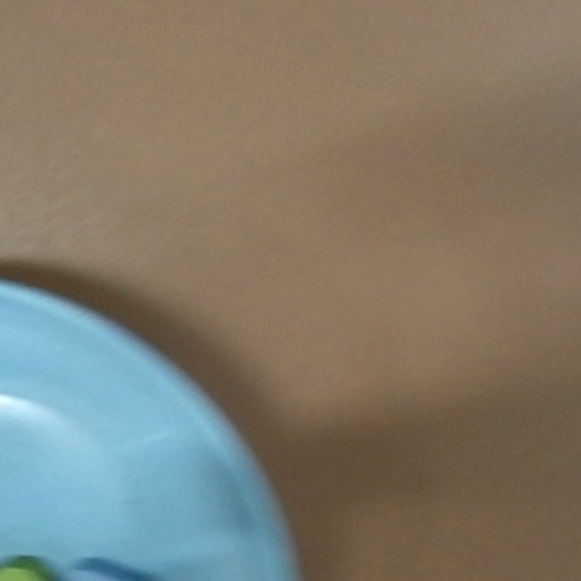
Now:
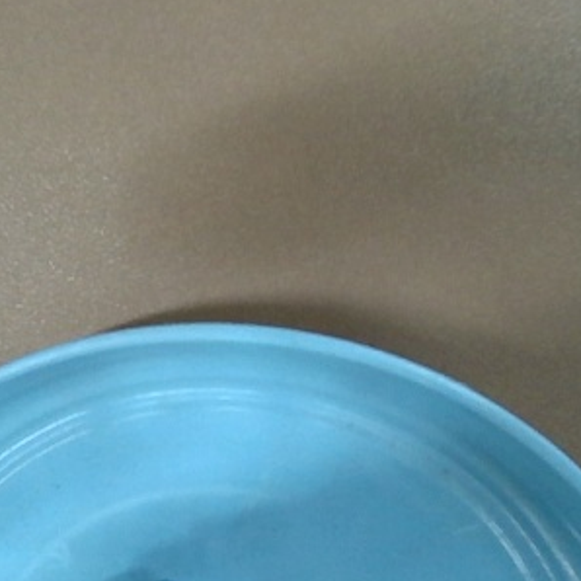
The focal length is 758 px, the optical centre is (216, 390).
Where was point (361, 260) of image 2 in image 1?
[85, 236]
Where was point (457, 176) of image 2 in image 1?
[150, 179]
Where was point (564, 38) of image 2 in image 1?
[221, 84]
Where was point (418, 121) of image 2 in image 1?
[122, 138]
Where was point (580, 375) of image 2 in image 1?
[240, 329]
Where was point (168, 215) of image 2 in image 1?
out of view
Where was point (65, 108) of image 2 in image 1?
out of view
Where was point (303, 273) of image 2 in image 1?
[44, 244]
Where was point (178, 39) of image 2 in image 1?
out of view
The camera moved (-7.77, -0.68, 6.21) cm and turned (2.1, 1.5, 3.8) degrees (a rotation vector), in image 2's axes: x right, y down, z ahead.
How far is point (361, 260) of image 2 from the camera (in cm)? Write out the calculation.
Same point in image 1: (85, 236)
Lens distortion: small
Without the rotation = (85, 236) rotated by (-2.1, -1.5, -3.8) degrees = (56, 274)
Shift in x = 56 - 361 = -305 px
Pixels from centre = 56 - 216 = -160 px
Depth = (focal length × move right - pixels from centre × move ahead) / shift = (758 × (-7.77) - (-160) × 6.21) / (-305) = (-5889.66 - (-993.6)) / (-305) = -4896.06 / (-305) = 16.1 cm
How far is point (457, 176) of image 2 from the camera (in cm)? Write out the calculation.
Same point in image 1: (150, 179)
Lens distortion: small
Without the rotation = (150, 179) rotated by (-2.1, -1.5, -3.8) degrees = (118, 214)
Shift in x = 118 - 457 = -339 px
Pixels from centre = 118 - 216 = -98 px
Depth = (focal length × move right - pixels from centre × move ahead) / shift = (758 × (-7.77) - (-98) × 6.21) / (-339) = (-5889.66 - (-608.58)) / (-339) = -5281.08 / (-339) = 15.6 cm
